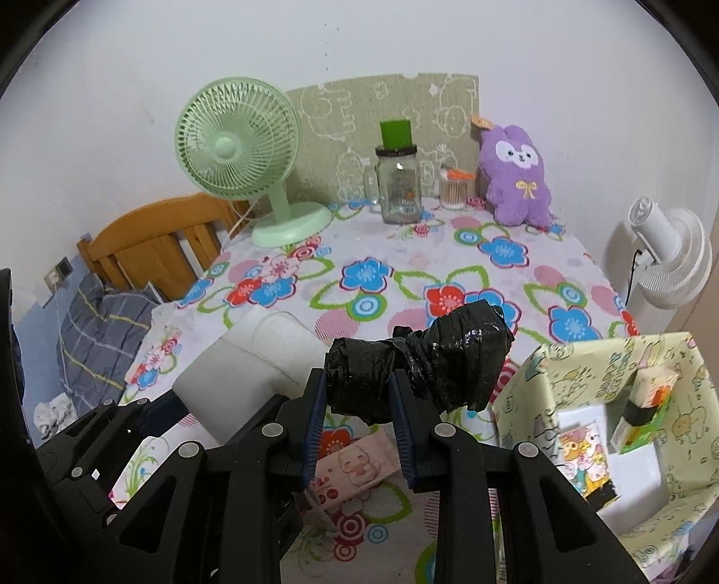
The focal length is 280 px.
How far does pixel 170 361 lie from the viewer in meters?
0.312

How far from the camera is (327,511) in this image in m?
0.172

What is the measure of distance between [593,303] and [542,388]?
0.269 m

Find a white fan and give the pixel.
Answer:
(665, 256)

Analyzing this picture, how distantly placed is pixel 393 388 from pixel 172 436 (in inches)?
10.70

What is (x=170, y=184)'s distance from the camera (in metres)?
0.585

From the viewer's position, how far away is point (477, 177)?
51.6 centimetres

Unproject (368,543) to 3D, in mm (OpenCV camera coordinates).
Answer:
(8, 172, 148)

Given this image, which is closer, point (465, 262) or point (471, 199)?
point (465, 262)

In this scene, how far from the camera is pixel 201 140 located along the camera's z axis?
31.2 centimetres

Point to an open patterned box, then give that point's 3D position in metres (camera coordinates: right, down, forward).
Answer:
(579, 381), at (0.159, 0.053, 0.145)

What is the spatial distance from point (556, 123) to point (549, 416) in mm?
630

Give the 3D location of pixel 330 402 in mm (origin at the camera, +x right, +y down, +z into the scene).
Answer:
(-12, 43, 121)

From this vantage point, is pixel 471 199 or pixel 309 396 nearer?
pixel 309 396

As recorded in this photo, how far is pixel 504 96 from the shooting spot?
37.9 centimetres

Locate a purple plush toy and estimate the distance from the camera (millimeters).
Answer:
[516, 174], 391 millimeters

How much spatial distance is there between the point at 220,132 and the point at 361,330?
34.3 cm

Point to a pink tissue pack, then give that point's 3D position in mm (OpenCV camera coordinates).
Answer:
(354, 467), at (-2, 123, 188)

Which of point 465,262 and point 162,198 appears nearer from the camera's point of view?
point 465,262

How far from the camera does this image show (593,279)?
302 mm

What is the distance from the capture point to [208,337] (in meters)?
0.336
